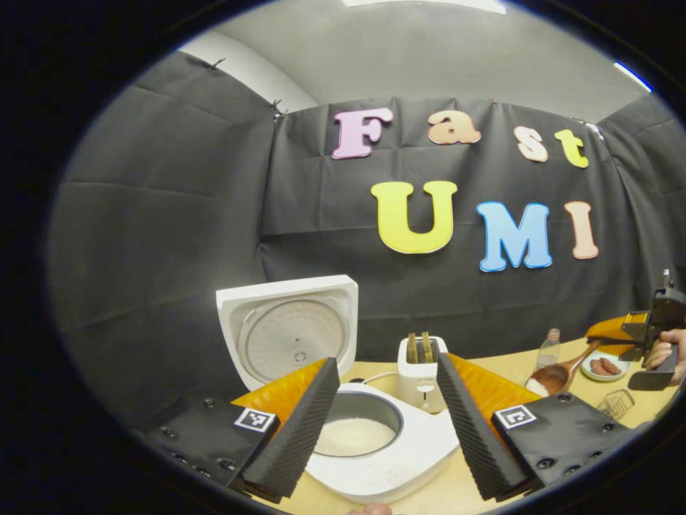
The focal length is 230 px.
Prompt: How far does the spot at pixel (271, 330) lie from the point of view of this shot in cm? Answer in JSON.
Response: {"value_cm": 35.7}

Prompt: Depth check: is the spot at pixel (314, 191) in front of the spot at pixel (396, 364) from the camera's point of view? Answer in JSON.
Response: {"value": false}

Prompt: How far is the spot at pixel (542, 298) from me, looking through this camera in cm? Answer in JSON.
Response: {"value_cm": 69.6}

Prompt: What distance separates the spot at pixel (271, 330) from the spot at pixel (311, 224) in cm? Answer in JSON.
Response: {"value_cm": 70.1}

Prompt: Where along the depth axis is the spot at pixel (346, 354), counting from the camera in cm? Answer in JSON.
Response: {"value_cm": 46.3}

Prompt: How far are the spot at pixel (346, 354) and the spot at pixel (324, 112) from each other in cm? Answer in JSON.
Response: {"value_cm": 126.3}

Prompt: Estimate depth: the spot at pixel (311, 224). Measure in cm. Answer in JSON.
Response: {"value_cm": 98.9}

